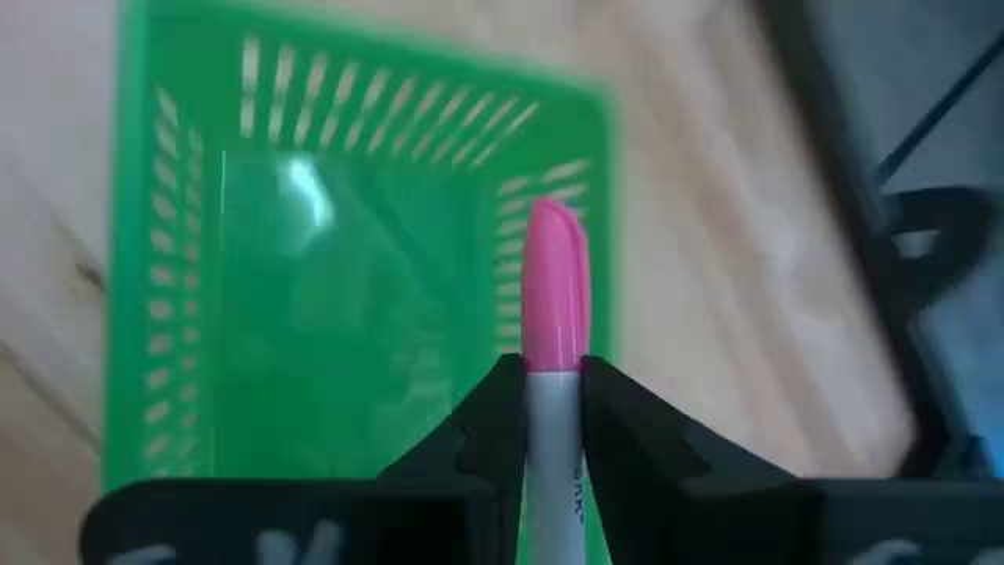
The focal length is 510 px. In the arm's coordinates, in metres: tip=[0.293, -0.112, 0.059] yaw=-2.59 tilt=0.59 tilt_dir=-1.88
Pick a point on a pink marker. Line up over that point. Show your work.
Pink marker: pixel (556, 251)
Going straight down, the gripper lands at: (435, 340)
Offset right in the picture ≈ -0.003 m
Offset up in the picture ≈ 0.025 m
Picture right, in the arm's axes = (cos(yaw), sin(yaw)) = (cos(-2.59), sin(-2.59)) = (-0.852, -0.524)
Picture up, in the arm's axes = (-sin(yaw), cos(yaw)) = (0.524, -0.852)
Move = offset right × picture right + offset up × picture up = -0.003 × (-0.852, -0.524) + 0.025 × (0.524, -0.852) = (0.016, -0.020) m
New position = tip + move = (0.293, -0.112) + (0.016, -0.020) = (0.309, -0.132) m
Distance to move = √(0.016² + (-0.020)²) = 0.026 m
Already lined up (within 0.02 m)? 0.026 ≥ 0.02, so no
